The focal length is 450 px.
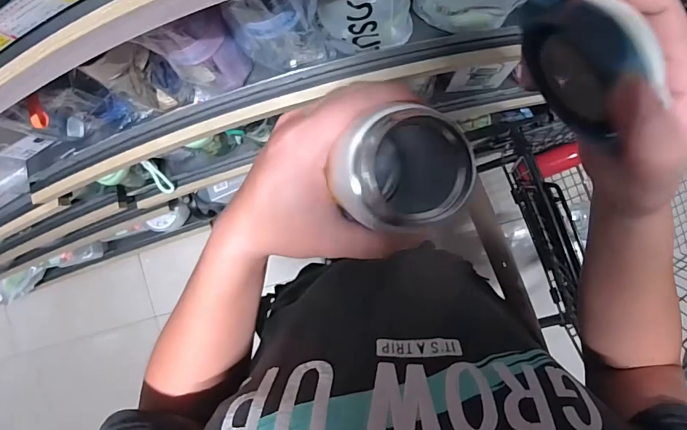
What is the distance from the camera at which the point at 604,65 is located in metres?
0.134

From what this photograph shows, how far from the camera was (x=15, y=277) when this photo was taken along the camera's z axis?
1.281m

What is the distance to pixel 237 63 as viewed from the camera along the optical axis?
0.494 meters

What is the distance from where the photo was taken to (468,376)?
9.59 inches

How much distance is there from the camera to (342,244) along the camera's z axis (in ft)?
0.846

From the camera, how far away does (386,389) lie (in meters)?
0.238

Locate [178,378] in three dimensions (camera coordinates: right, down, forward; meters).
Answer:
(-0.133, 0.125, 0.320)

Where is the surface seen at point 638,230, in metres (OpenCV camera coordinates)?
(0.162, 0.005, 0.209)

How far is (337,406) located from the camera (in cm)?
22.2

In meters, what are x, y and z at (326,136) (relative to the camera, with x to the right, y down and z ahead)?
(-0.009, -0.041, 0.233)

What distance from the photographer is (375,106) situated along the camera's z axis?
225 mm

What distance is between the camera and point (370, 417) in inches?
8.51
